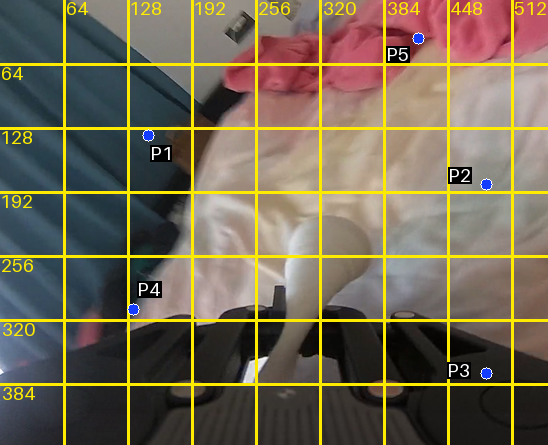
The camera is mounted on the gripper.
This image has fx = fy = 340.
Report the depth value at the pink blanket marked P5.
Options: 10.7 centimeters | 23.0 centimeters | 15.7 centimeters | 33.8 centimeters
33.8 centimeters
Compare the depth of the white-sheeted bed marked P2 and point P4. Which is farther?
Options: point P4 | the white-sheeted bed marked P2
point P4
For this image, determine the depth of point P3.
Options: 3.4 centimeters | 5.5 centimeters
5.5 centimeters
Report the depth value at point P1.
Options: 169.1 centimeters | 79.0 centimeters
169.1 centimeters
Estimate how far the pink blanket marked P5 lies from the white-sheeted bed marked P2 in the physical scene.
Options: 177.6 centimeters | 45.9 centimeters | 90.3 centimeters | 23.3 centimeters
23.3 centimeters
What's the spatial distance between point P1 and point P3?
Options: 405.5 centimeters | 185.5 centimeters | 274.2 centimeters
185.5 centimeters
